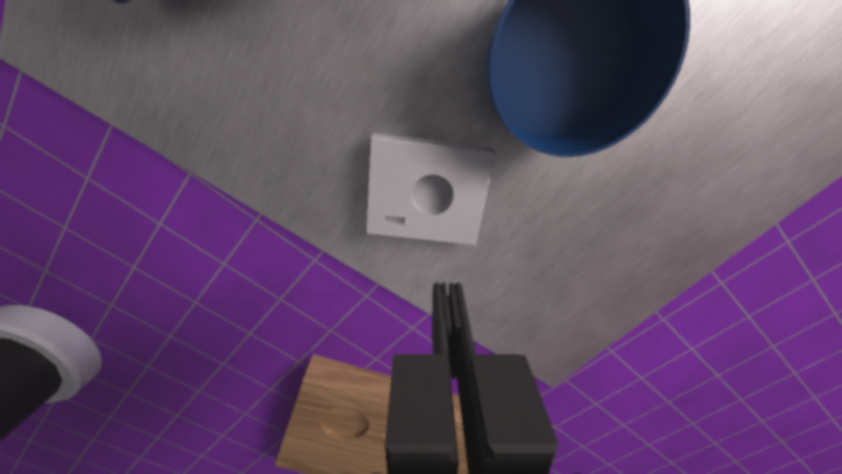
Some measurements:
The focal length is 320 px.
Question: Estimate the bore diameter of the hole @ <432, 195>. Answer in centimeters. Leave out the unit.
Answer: 3

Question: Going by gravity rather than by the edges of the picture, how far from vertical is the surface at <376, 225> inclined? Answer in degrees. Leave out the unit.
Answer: 89

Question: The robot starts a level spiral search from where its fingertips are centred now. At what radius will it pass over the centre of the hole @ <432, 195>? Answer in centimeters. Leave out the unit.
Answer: 1

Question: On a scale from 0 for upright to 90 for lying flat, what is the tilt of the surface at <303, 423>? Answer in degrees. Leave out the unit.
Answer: 90

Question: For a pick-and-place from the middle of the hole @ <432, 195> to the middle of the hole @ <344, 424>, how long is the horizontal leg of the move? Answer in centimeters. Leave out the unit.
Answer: 22

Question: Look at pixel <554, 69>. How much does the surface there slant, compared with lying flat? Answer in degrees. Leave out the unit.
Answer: 0

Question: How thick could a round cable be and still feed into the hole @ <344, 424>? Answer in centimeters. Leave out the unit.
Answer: 4

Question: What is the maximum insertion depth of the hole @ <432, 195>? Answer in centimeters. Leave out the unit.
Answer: 1

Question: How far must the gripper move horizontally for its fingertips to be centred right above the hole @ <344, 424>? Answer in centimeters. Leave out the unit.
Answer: 21

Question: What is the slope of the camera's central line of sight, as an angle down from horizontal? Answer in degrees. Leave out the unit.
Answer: 63

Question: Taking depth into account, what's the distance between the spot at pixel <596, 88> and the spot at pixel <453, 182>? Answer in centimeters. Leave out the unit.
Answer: 9

